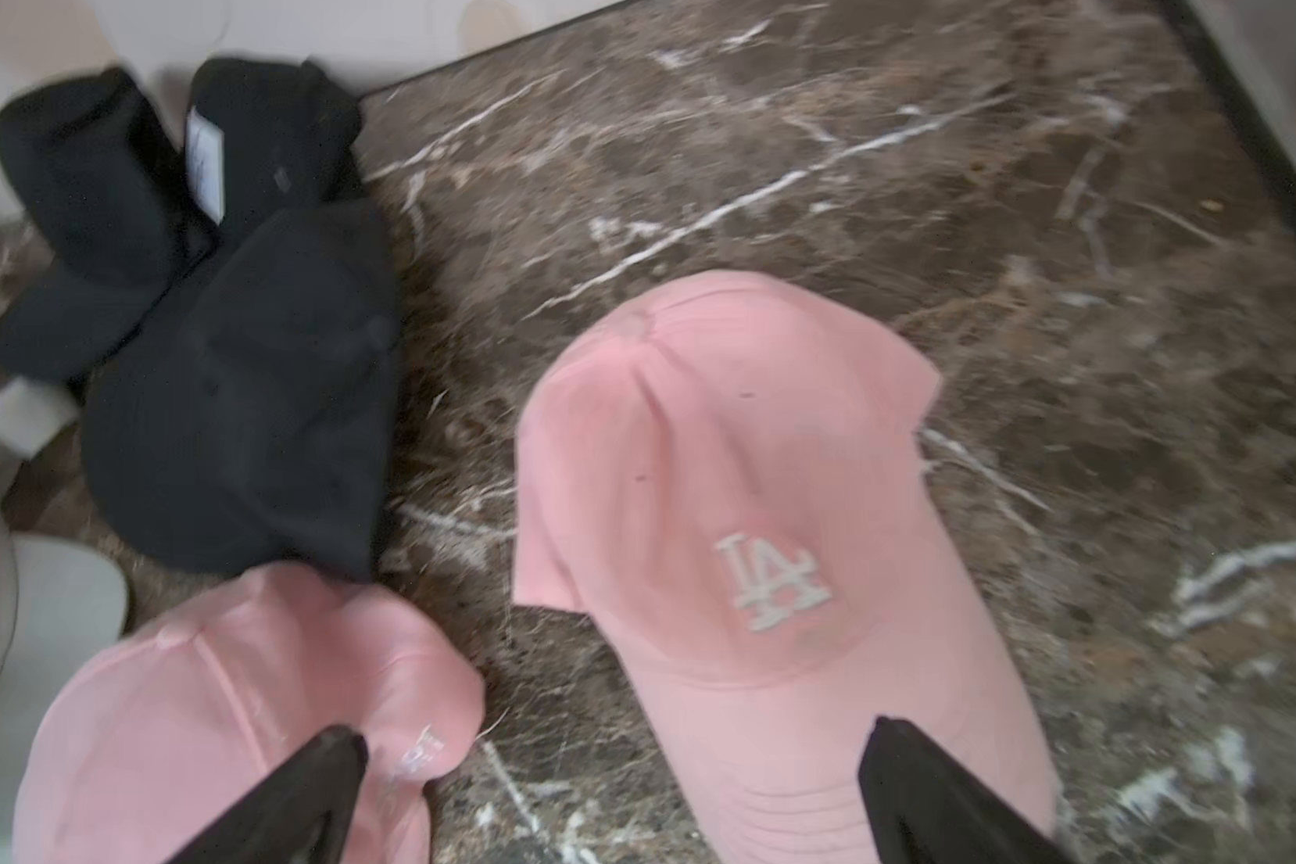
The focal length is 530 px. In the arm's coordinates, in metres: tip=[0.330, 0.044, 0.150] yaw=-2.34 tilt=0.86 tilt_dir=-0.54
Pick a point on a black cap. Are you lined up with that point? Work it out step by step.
Black cap: at (241, 409)
Going straight down, the gripper lands at: (692, 711)
Offset right in the image ≈ -0.190 m
Offset up in the image ≈ 0.111 m
Image right, in the arm's axes = (cos(yaw), sin(yaw)) = (cos(-2.34), sin(-2.34)) = (-0.696, -0.718)
Image up, in the arm's axes = (-sin(yaw), cos(yaw)) = (0.718, -0.696)
Move = offset right × image right + offset up × image up = -0.190 × (-0.696, -0.718) + 0.111 × (0.718, -0.696) = (0.212, 0.059) m
New position = tip + move = (0.330, 0.044) + (0.212, 0.059) = (0.542, 0.103) m
Length of the move = √(0.212² + 0.059²) = 0.220 m
Lined up (within 0.02 m)? 0.220 ≥ 0.02, so no
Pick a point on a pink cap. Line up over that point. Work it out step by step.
Pink cap: at (288, 654)
Going straight down, the gripper lands at: (692, 711)
Offset right in the image ≈ -0.162 m
Offset up in the image ≈ 0.017 m
Image right, in the arm's axes = (cos(yaw), sin(yaw)) = (cos(-2.34), sin(-2.34)) = (-0.696, -0.718)
Image up, in the arm's axes = (-sin(yaw), cos(yaw)) = (0.718, -0.696)
Move = offset right × image right + offset up × image up = -0.162 × (-0.696, -0.718) + 0.017 × (0.718, -0.696) = (0.125, 0.104) m
New position = tip + move = (0.330, 0.044) + (0.125, 0.104) = (0.455, 0.148) m
Length of the move = √(0.125² + 0.104²) = 0.163 m
Lined up already (within 0.02 m)? 0.163 ≥ 0.02, so no
